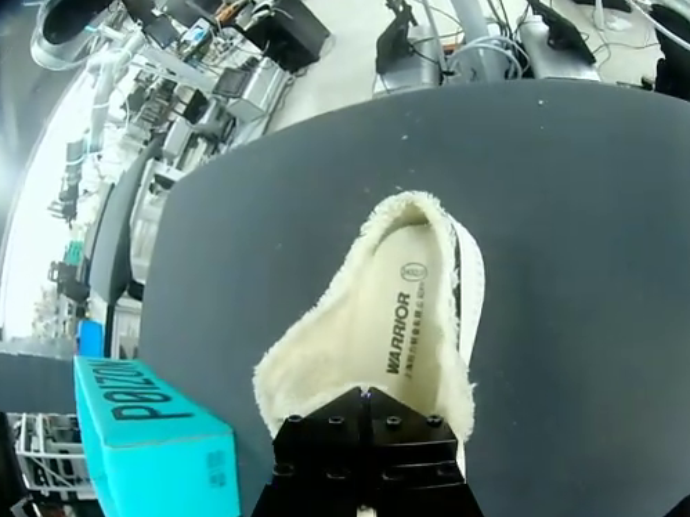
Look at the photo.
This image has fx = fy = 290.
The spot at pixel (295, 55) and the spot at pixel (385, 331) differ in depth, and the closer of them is the spot at pixel (385, 331).
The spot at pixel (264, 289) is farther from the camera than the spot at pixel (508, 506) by 0.168 m.
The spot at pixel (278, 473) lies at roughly 0.063 m from the camera.
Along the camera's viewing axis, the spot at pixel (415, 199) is 0.158 m out.
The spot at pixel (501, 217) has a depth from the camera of 0.177 m.
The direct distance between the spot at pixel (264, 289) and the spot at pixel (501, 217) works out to 0.223 m.
